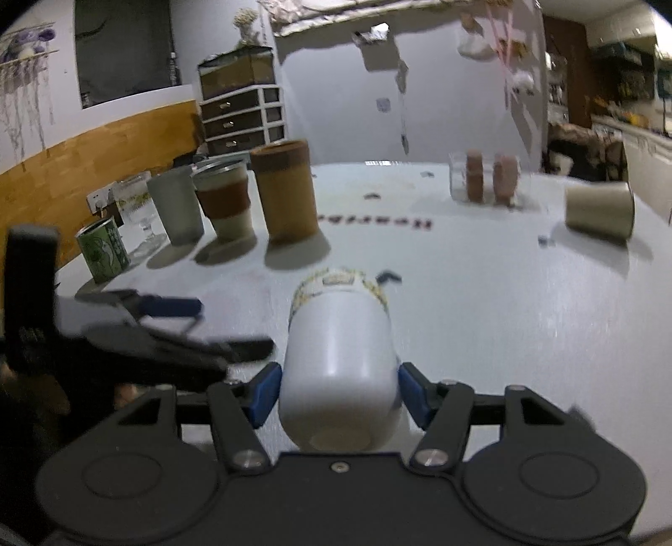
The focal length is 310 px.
Compute the depth of the white table at (483, 303) in camera coordinates. -> Looks like 251 millimeters.
At what distance from the camera does the surface at (602, 309) appear? -> It's roughly 217 millimeters from the lens.
What's the camera's distance to the white cup at (340, 361)? -> 113 millimeters from the camera.
am i right that the green can at (103, 252) is further from camera than the surface at (483, 269)
(Y/N) -> Y
Find the depth of the surface at (384, 127). -> About 1190 millimeters from the camera.
please estimate depth for the surface at (200, 261) -> The camera is 383 millimeters from the surface at (200, 261).
